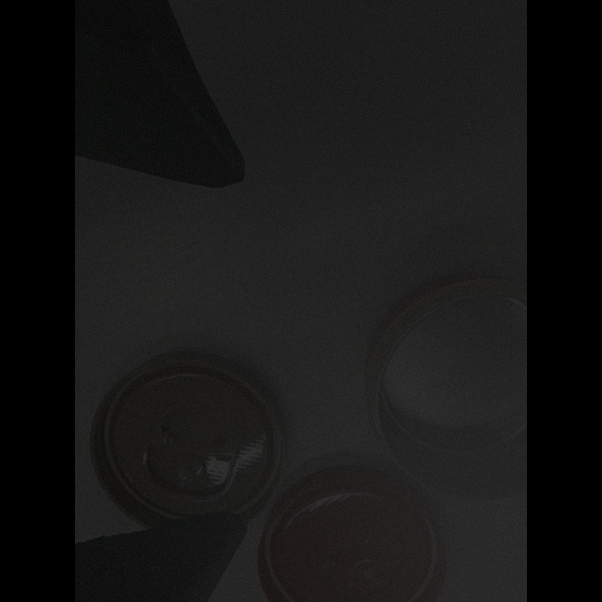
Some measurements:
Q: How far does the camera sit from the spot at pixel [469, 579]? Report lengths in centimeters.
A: 35.5 cm
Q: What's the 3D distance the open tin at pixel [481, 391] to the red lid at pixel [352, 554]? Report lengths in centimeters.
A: 13.3 cm
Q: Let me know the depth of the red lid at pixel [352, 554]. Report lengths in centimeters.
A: 35.1 cm
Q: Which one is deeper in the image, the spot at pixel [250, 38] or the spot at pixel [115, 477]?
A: The spot at pixel [115, 477]
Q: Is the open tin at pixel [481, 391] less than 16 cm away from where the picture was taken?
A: No
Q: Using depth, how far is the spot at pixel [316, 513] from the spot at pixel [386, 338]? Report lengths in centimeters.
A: 12.9 cm
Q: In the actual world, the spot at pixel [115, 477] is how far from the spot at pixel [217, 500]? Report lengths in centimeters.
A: 6.5 cm
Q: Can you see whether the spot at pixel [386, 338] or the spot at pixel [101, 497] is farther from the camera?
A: The spot at pixel [101, 497]
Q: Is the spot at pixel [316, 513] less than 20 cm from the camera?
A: No
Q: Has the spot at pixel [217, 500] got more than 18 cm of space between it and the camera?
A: Yes
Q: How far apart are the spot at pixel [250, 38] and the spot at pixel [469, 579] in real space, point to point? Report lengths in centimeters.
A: 34.6 cm
